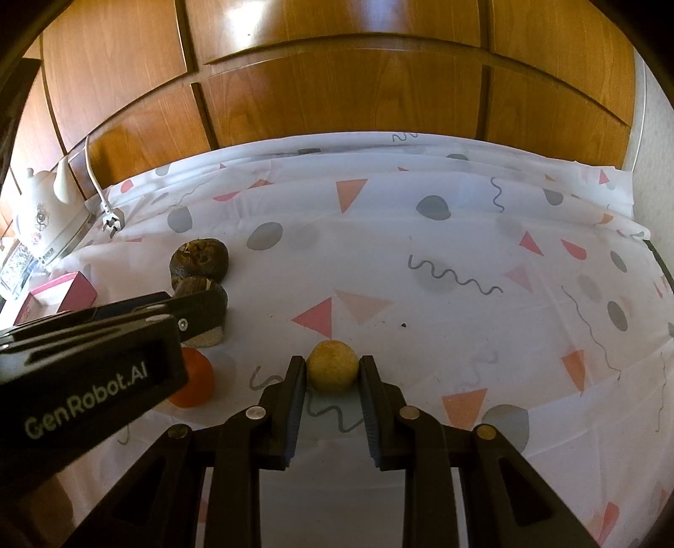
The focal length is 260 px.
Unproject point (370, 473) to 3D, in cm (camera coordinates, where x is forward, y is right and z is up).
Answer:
(8.9, 1.7, -7.5)

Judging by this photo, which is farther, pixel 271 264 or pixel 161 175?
pixel 161 175

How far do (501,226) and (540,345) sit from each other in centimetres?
11.1

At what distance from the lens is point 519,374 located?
4.19 inches

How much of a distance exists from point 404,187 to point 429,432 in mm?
182

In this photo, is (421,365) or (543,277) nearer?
(421,365)

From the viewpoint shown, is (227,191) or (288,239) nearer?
(288,239)

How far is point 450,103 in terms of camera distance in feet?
0.794

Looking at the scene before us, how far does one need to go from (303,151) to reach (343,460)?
0.326 m

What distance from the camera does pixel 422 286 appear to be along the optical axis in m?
0.151

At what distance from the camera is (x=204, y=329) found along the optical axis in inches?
4.85

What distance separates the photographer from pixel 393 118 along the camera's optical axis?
0.272 meters

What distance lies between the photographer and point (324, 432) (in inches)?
4.08

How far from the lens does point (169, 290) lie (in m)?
0.169

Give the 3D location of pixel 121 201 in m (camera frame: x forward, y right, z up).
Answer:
(0.312, -0.353, 0.157)

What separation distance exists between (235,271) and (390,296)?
0.107 metres

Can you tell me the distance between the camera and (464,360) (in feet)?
0.387

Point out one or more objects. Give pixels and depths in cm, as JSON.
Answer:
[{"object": "yellow ball", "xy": [332, 368], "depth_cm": 10.5}, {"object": "patterned cloth", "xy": [421, 261], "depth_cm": 16.3}]
